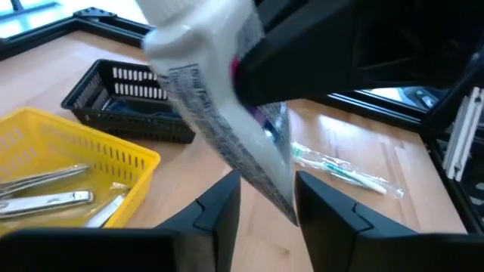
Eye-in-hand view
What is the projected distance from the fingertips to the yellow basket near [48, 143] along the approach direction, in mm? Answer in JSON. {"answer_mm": 144}
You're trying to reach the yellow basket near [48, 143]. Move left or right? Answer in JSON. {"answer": "left"}
